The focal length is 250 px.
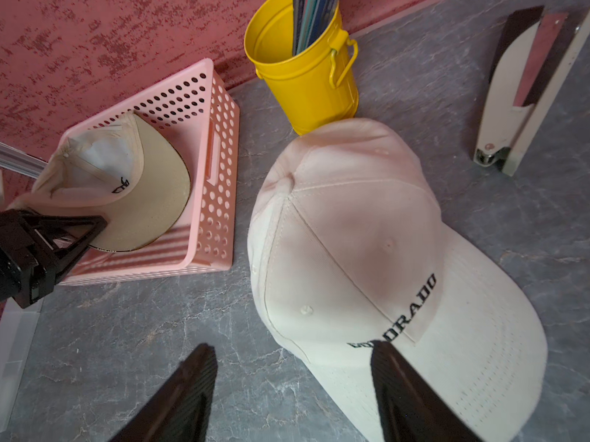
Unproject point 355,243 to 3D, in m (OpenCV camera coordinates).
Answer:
(0.036, 0.012, 0.149)

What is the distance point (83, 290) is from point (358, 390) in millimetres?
464

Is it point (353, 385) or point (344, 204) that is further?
point (353, 385)

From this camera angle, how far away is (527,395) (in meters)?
0.183

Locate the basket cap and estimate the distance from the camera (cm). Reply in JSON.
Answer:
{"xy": [148, 192], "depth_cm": 36.4}

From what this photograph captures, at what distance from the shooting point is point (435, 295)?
0.190 m

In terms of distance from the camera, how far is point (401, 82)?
291mm

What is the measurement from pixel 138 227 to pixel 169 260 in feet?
0.204

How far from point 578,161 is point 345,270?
22.4 cm

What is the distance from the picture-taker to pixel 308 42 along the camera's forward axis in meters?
0.219

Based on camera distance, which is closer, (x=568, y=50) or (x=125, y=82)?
(x=568, y=50)

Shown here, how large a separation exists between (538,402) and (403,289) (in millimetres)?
135

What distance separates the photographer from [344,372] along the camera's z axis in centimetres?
22.1

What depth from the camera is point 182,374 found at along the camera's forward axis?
0.078m

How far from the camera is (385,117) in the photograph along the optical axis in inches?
11.29

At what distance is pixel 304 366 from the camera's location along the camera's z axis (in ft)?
0.817

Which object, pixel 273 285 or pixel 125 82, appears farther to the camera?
pixel 125 82

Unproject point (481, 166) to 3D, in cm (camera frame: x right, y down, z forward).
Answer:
(17.5, -4.8, 23.5)
